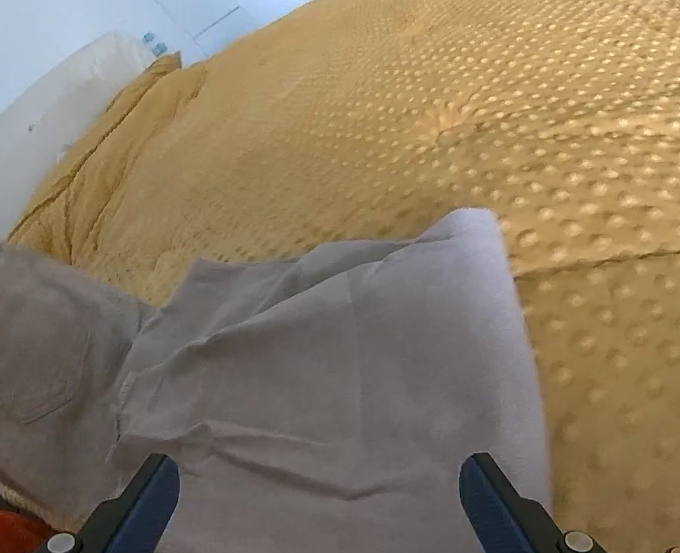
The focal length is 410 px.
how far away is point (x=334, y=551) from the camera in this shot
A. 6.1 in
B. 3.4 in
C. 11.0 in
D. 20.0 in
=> A
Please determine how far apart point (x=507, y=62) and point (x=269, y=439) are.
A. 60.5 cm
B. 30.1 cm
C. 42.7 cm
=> C
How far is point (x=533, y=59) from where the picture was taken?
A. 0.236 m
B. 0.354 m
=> B
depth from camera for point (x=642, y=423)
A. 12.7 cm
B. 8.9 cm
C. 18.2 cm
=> A
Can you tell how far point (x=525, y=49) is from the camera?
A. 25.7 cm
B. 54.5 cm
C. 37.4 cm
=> C
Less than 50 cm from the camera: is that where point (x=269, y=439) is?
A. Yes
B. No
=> A
